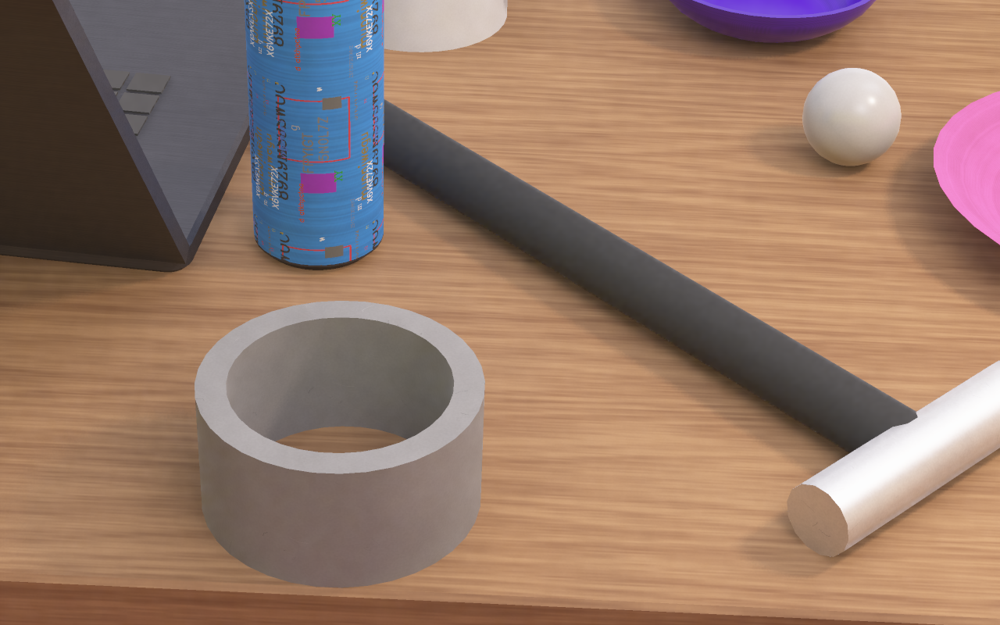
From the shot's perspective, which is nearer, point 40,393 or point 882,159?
point 40,393

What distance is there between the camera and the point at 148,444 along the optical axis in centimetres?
73.5

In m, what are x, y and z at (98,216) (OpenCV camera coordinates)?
(-0.152, -0.037, 0.783)

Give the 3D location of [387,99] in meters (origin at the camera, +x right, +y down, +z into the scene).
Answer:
(-0.052, -0.098, 0.950)

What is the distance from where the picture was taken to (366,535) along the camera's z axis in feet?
2.182

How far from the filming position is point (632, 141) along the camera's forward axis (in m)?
0.925

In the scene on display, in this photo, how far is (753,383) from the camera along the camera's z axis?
75.7 cm

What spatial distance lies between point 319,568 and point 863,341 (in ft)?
0.819

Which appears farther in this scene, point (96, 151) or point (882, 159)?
point (882, 159)

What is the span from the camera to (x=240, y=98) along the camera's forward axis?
92.1 cm

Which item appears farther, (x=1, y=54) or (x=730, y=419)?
(x=730, y=419)

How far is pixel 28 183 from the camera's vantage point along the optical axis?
76.2 centimetres

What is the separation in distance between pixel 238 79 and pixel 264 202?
135mm

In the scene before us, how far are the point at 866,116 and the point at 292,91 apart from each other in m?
0.257

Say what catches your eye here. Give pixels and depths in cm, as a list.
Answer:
- hammer [728, 344]: 76.3 cm

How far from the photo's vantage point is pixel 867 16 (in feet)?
3.404

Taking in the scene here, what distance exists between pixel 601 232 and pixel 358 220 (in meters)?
0.097

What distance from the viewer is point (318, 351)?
727 mm
